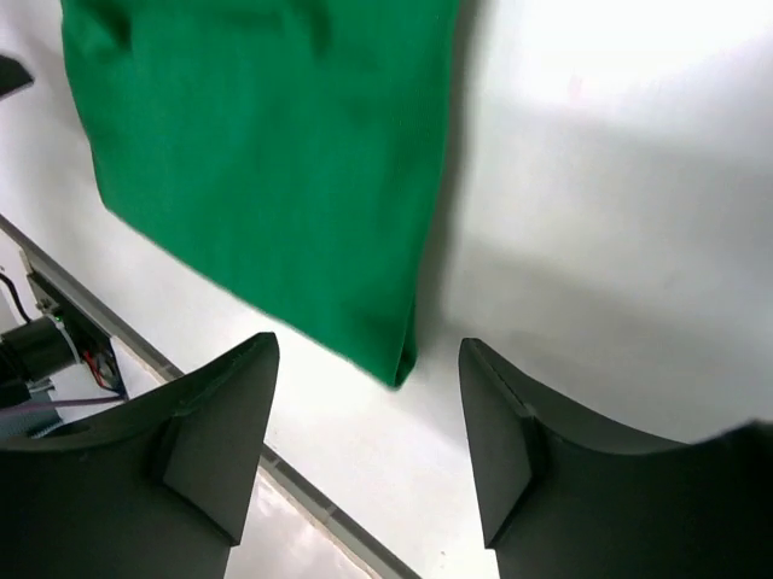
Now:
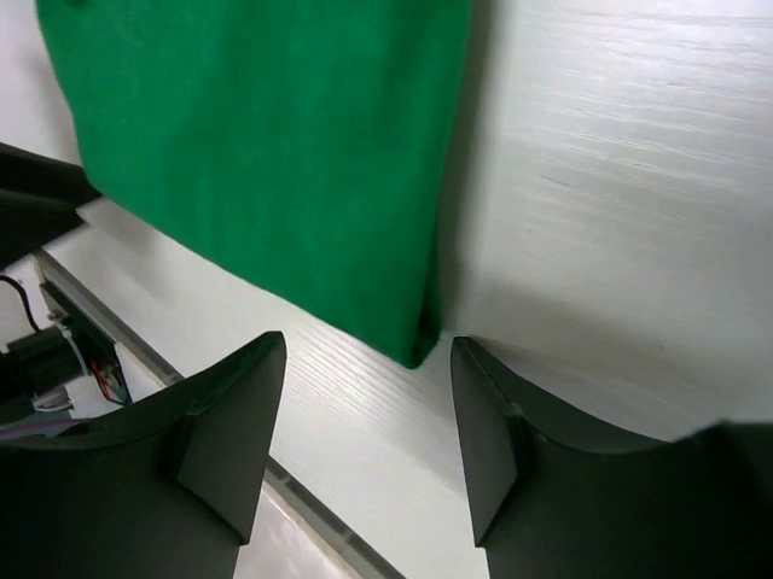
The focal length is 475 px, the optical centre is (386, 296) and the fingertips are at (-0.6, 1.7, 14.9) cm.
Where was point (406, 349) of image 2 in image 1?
[390, 373]
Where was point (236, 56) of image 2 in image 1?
[258, 142]
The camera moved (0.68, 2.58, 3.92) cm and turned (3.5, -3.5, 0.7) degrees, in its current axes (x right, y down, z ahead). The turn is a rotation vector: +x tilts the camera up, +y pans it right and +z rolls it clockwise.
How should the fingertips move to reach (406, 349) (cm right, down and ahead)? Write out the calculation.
Match in image 1: (390, 373)
Lens distortion: small
Corrected for the turn = (390, 373) rotated by (-3.5, 3.5, -0.7) degrees = (420, 403)
Parallax in y = 403 - 349 = 54 px
Pixels from centre = 403 - 296 = 107 px
Depth = (focal length * move down - pixels from centre * move ahead) / parallax = (475 * 2.58 - 107 * 3.92) / 54 = (1225.5 - 419.44) / 54 = 806.06 / 54 = 14.9 cm
Right of the camera = (x - centre x) * depth / focal length = (406 - 386) * 14.9 / 475 = 0.6 cm
Down from the camera = (y - centre y) * depth / focal length = (349 - 296) * 14.9 / 475 = 1.7 cm
From the fingertips = (right, down, depth) - fingertips = (0.6, 1.7, 14.9) - (-0.6, 1.7, 14.9) = (1.2, 0.0, 0.0) cm
Between the fingers? yes
